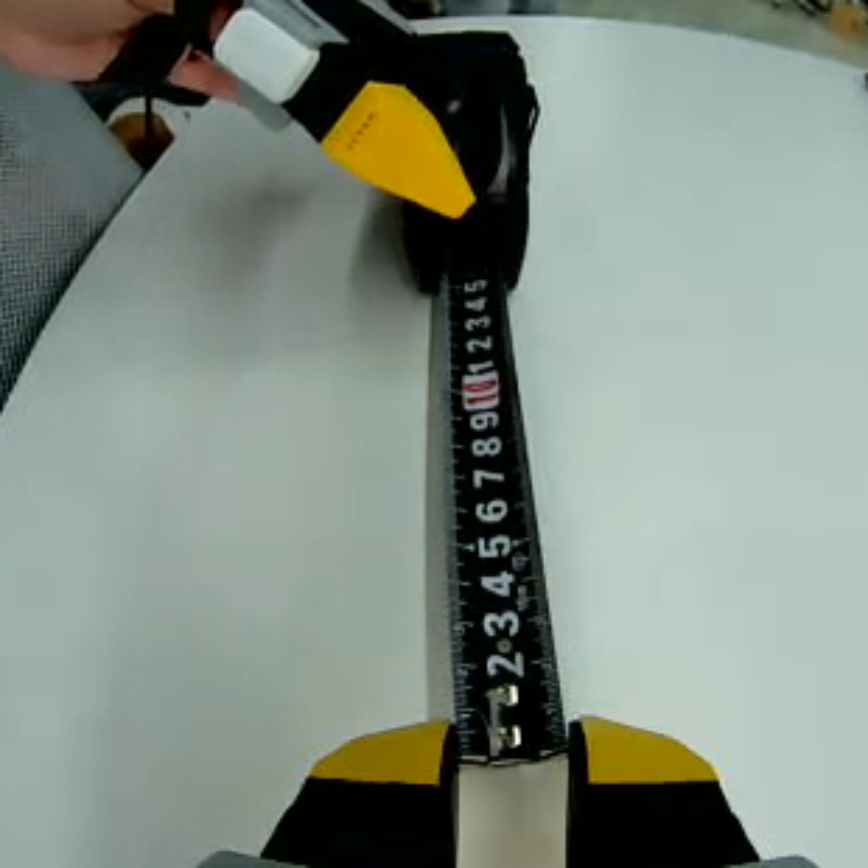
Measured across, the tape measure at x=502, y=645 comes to 0.021 m.
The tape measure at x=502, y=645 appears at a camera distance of 0.120 m.
